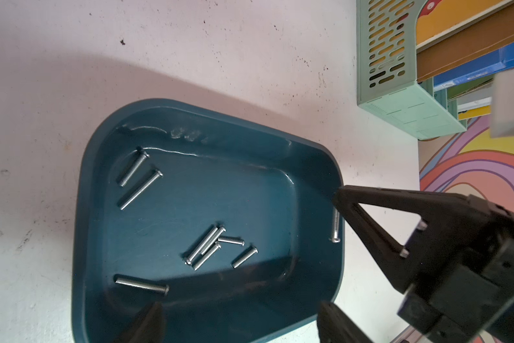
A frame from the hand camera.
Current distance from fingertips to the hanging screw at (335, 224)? around 7.4 inches
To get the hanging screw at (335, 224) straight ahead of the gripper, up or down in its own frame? down
